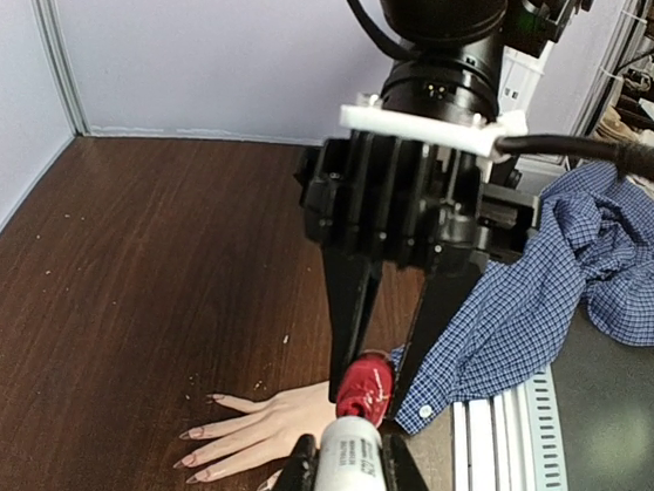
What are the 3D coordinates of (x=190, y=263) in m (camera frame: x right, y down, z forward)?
(-0.176, 0.022, 0.489)

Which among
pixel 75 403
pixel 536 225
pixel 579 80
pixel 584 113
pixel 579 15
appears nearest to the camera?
pixel 536 225

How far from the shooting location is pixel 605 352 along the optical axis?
0.41 m

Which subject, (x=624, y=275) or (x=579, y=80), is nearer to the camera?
(x=624, y=275)

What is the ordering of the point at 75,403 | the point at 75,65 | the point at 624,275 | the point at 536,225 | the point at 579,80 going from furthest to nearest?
the point at 75,65
the point at 579,80
the point at 624,275
the point at 75,403
the point at 536,225

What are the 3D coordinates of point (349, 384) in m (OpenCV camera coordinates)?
(0.008, 0.052, 0.141)

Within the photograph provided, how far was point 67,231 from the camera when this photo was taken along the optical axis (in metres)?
0.52

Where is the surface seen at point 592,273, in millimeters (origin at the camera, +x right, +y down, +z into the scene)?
(350, 37, 440)

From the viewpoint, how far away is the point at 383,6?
0.14 meters

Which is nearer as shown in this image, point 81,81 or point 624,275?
point 624,275

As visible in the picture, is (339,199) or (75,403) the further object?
(75,403)

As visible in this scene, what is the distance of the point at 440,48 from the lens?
15.5 centimetres

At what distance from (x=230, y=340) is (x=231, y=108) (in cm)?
44.8

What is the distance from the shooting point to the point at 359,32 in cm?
55.6

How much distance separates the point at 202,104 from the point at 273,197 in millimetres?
270

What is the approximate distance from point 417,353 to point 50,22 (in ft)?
2.72

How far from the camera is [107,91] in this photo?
2.212ft

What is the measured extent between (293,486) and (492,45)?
195 millimetres

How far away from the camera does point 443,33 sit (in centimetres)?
14.1

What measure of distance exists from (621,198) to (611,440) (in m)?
0.46

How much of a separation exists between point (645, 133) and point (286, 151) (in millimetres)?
801

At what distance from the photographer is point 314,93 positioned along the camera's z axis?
648 millimetres

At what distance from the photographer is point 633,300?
0.40 metres
